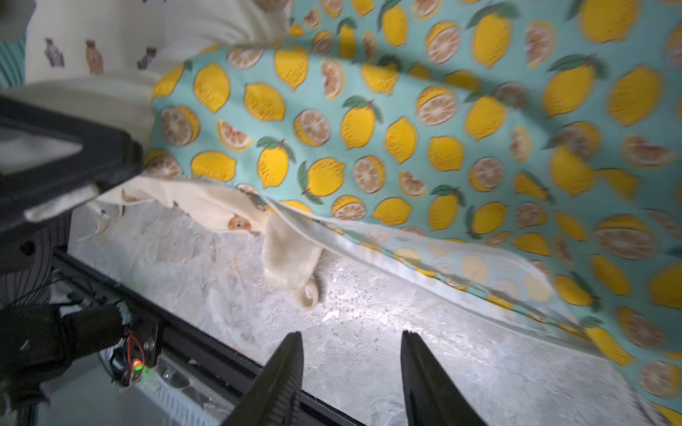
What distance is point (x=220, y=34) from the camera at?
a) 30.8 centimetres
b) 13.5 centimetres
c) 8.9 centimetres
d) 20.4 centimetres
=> d
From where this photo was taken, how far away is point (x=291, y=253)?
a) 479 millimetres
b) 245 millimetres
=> b
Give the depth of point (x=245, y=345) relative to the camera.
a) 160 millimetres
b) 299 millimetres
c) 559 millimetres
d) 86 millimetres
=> b
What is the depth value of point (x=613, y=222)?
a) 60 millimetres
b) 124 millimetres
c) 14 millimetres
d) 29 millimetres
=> b
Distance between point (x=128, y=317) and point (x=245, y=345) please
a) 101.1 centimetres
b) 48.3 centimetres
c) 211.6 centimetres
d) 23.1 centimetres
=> d
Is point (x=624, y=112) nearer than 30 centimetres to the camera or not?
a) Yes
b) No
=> a
